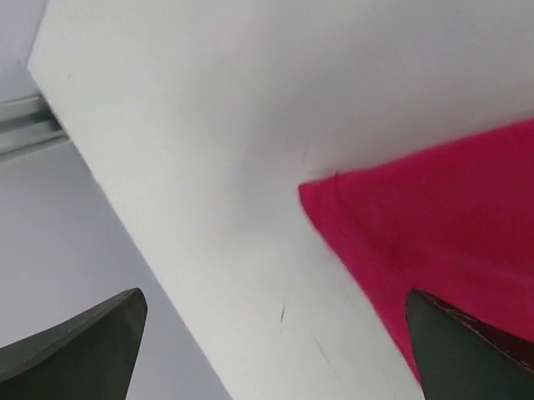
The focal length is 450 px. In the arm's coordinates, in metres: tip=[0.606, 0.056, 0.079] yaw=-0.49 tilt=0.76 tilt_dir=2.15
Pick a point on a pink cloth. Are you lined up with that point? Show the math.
Pink cloth: at (508, 222)
Going straight down, the gripper lands at: (346, 245)
Offset right in the picture ≈ 0.055 m
Offset up in the picture ≈ 0.029 m
Picture right, in the arm's axes = (cos(yaw), sin(yaw)) = (cos(-0.49), sin(-0.49)) = (0.882, -0.471)
Picture up, in the arm's axes = (-sin(yaw), cos(yaw)) = (0.471, 0.882)
Move = offset right × picture right + offset up × picture up = 0.055 × (0.882, -0.471) + 0.029 × (0.471, 0.882) = (0.062, 0.000) m
New position = tip + move = (0.606, 0.056) + (0.062, 0.000) = (0.668, 0.056) m
Distance to move = √(0.062² + 0.000²) = 0.062 m
Lined up (within 0.02 m)? 0.062 ≥ 0.02, so no
